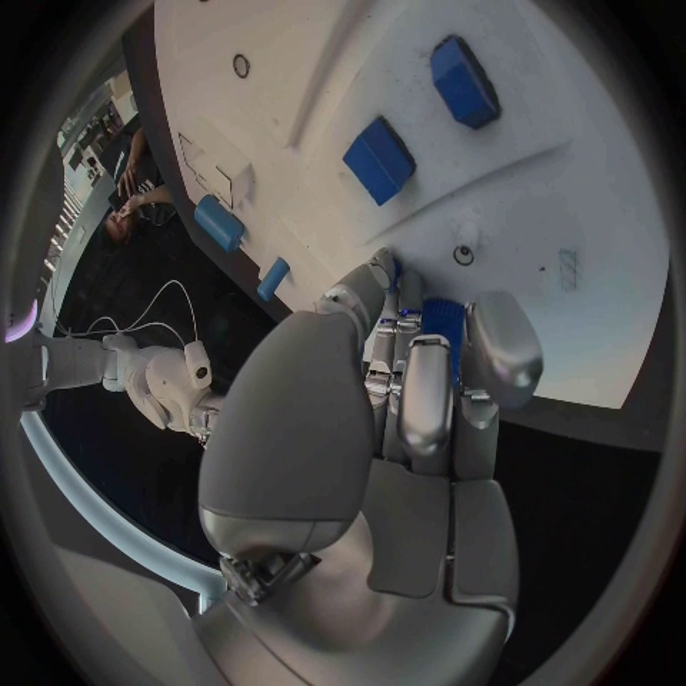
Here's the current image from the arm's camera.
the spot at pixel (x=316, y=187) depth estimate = 10.3 cm
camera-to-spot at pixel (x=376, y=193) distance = 6.6 cm
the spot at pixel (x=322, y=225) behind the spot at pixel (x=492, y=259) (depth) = 5.6 cm
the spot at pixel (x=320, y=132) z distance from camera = 7.7 cm
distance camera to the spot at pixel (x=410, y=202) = 7.9 cm
